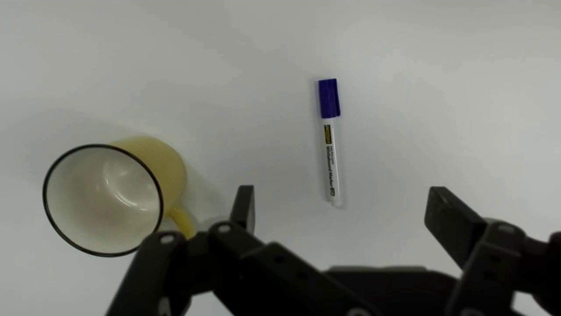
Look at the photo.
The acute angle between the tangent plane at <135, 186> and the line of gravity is 88°.
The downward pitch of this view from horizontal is 76°.
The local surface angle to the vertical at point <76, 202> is 3°.
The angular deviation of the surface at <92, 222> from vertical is 2°.
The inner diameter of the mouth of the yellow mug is 9.1 cm.
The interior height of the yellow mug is 8.2 cm.
